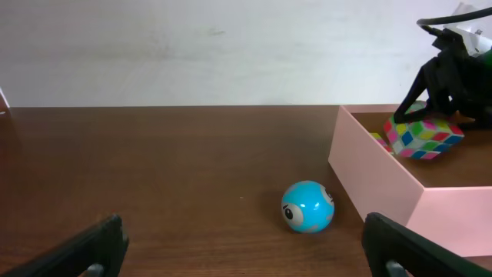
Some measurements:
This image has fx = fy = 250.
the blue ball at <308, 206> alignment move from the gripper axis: right by 6.6 cm, down by 10.8 cm
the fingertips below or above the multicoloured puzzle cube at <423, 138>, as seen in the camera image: below
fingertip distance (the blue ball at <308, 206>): 18.5 cm
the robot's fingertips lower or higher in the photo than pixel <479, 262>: higher
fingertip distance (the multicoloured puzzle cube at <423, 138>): 31.0 cm
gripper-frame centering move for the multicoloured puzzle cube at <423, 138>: right by 22.1 cm, down by 6.4 cm
